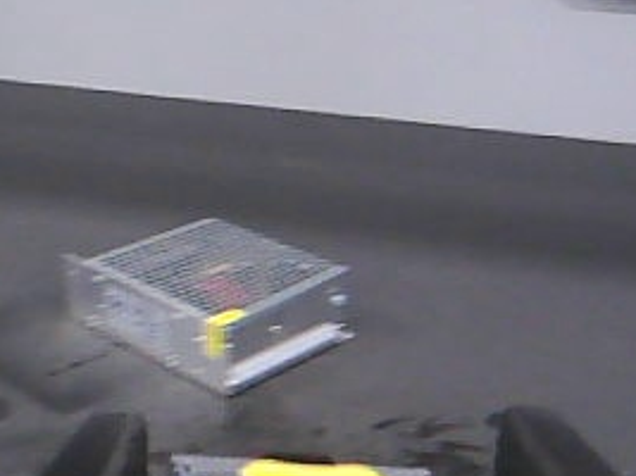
point (227, 108) depth value: 43.2in
point (570, 284) distance from lens: 29.3in
distance from point (570, 284) to point (227, 108): 17.9in
point (560, 341) distance from lens: 26.4in
more distant: point (67, 451) or point (225, 124): point (225, 124)
